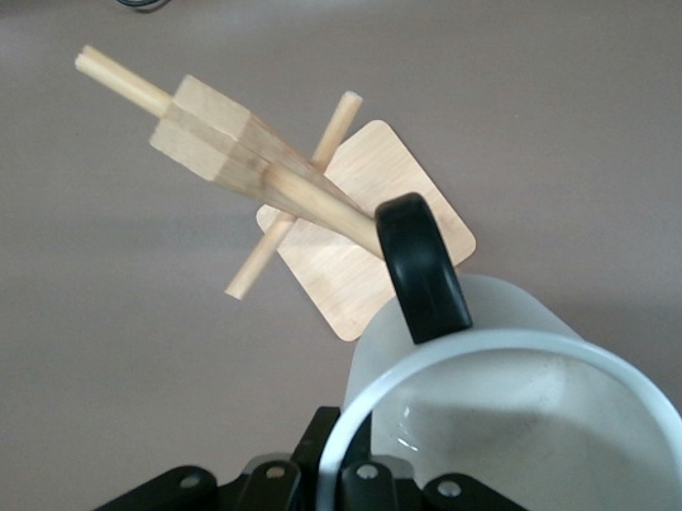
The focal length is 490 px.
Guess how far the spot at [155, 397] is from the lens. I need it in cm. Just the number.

52

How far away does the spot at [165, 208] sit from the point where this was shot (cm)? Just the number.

53

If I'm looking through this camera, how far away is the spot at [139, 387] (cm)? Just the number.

52

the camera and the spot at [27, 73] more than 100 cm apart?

nope

